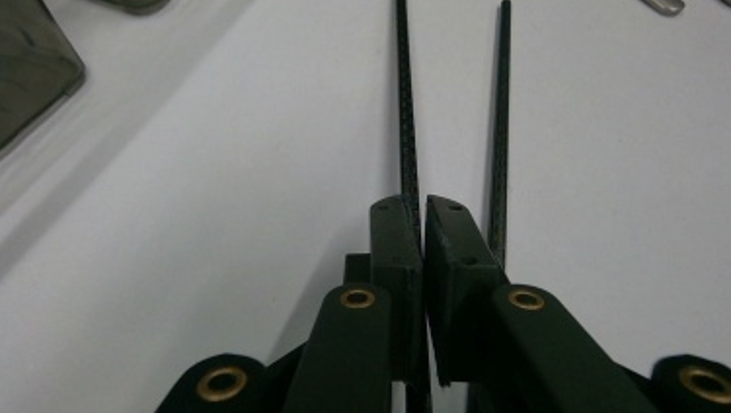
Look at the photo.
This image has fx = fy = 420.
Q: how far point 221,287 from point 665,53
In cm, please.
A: About 19.6 cm
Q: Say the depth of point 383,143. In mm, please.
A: About 145 mm
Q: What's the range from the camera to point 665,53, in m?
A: About 0.173 m
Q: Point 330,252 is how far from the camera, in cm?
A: About 12.5 cm
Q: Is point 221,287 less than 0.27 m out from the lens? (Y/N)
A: Y
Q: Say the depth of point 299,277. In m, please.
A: About 0.121 m
